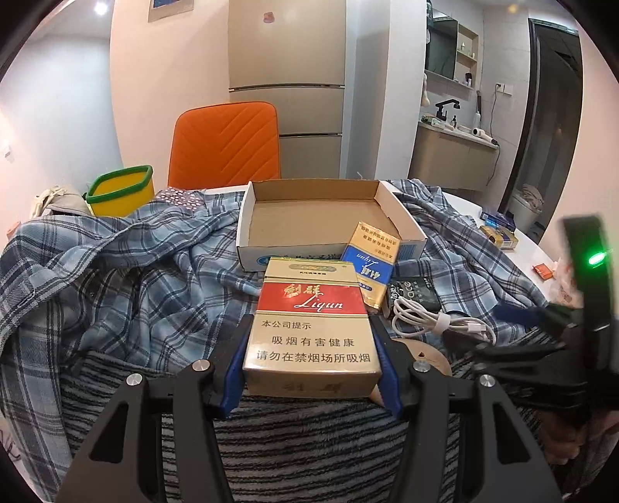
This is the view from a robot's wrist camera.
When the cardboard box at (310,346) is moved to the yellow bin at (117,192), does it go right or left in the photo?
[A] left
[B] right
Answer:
[A]
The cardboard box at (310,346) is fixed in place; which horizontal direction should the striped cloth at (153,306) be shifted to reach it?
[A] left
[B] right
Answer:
[B]
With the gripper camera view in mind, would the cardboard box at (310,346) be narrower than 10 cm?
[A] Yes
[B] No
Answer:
[A]
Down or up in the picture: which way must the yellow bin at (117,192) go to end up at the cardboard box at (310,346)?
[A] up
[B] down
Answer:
[B]
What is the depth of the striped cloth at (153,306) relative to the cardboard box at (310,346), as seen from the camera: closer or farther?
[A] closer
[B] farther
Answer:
[B]
